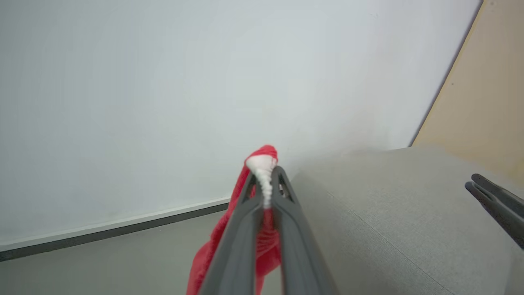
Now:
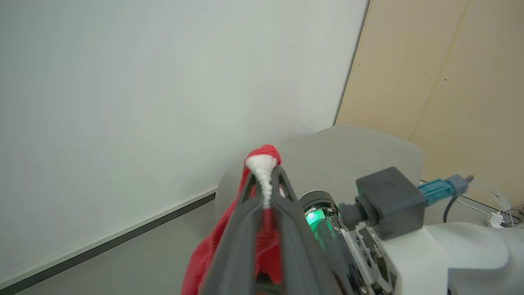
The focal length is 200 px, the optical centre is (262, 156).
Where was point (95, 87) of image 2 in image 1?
[202, 74]
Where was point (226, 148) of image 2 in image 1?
[295, 150]
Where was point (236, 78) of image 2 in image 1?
[320, 82]
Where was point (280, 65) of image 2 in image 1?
[365, 74]
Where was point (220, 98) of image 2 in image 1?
[301, 99]
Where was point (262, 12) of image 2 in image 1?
[359, 18]
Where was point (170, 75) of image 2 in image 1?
[263, 71]
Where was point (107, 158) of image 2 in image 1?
[196, 139]
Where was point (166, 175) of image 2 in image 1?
[238, 165]
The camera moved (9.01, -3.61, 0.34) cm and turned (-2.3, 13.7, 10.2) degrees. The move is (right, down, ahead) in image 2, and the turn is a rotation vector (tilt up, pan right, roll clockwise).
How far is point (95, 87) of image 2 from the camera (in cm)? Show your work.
Match in image 1: (202, 74)
Lens distortion: too large to triangulate
Depth by eye ≈ 51.7 cm
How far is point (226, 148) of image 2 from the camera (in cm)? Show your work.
Match in image 1: (295, 150)
Lens distortion: small
Without the rotation = (295, 150) rotated by (2.3, -13.7, -10.2) degrees = (245, 141)
Parallax in x = 245 - 226 = 19 px
Pixels from centre = 245 - 262 = -17 px
Depth = (focal length × move right - pixels from centre × move ahead) / parallax = (200 × 9.01 - (-17) × 0.34) / 19 = (1802 - (-5.78)) / 19 = 1807.78 / 19 = 95.1 cm
